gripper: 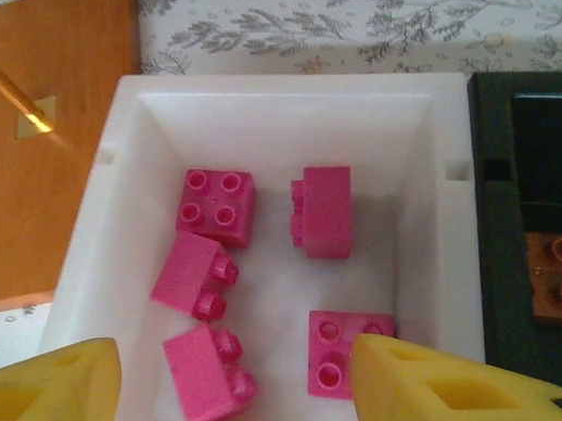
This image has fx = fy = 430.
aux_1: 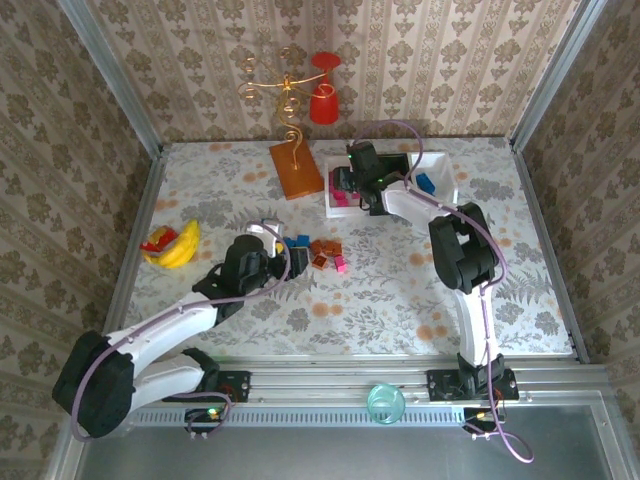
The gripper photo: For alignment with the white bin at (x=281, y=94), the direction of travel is right.
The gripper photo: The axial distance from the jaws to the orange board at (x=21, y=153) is 16 cm.
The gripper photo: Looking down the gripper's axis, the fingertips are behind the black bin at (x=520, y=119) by 6 cm.
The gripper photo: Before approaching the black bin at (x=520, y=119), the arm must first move 9 cm to the right and 4 cm up.
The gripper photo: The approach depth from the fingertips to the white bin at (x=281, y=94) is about 8 cm.
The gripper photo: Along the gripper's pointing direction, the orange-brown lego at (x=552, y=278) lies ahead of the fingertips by 6 cm.
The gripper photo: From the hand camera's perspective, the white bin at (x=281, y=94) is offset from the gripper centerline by 4 cm up.
